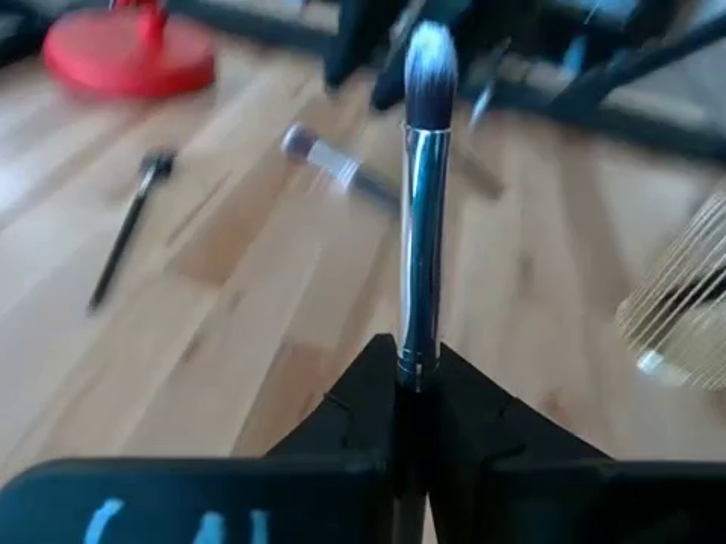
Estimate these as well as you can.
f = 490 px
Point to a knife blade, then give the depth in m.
can't see any knife blade
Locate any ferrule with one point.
(410, 363)
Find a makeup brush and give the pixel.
(419, 180)
